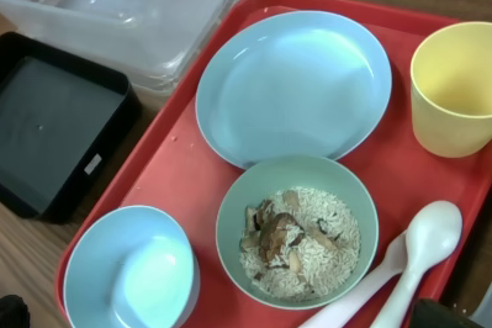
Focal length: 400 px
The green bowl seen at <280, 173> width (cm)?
12.0

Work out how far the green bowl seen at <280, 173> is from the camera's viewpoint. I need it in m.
0.335

